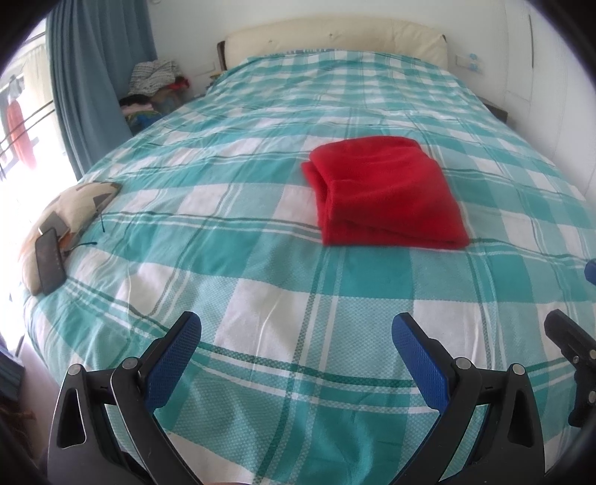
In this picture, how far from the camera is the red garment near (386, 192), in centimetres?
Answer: 23.5 cm
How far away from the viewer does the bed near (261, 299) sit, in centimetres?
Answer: 21.6 cm
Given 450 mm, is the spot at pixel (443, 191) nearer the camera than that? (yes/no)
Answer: yes
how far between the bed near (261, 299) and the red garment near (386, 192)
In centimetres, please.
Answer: 17.3 cm
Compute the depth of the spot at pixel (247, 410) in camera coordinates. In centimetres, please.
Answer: 14.2 cm
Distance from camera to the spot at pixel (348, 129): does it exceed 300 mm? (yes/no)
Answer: yes
